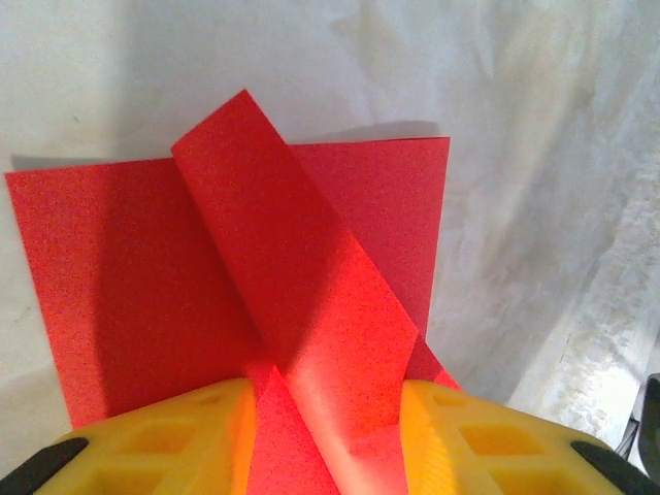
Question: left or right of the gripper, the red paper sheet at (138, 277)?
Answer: It's left for the red paper sheet at (138, 277).

